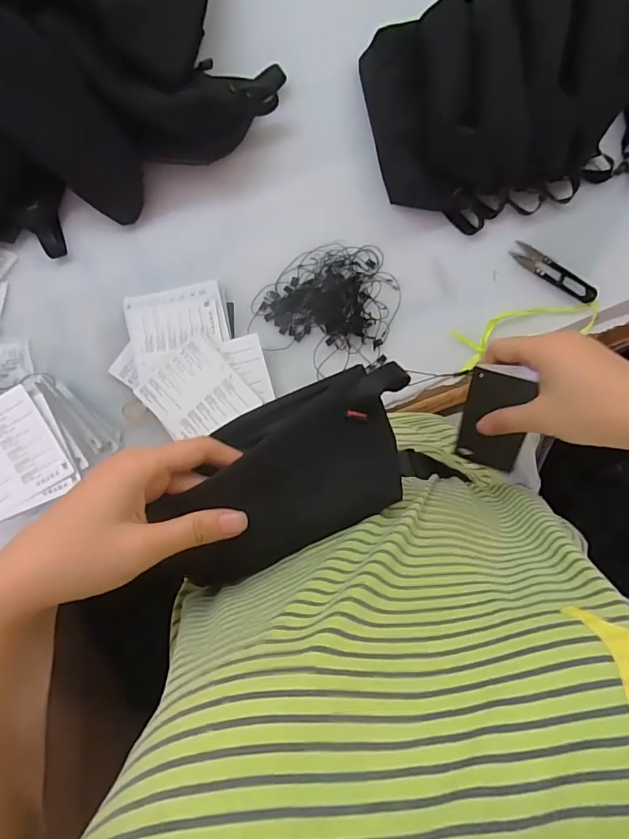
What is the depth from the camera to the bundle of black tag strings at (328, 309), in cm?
52.6
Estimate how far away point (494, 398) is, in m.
0.36
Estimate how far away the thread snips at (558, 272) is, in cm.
52.6
